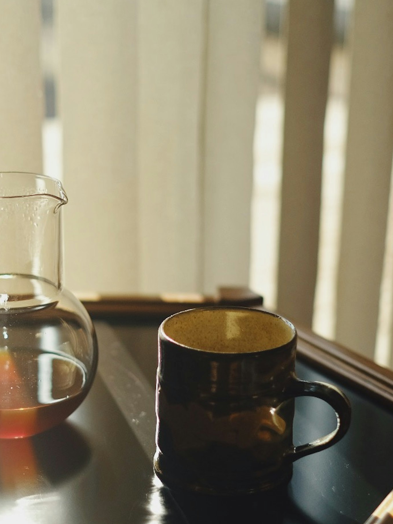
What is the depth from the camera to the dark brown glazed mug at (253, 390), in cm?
45.8
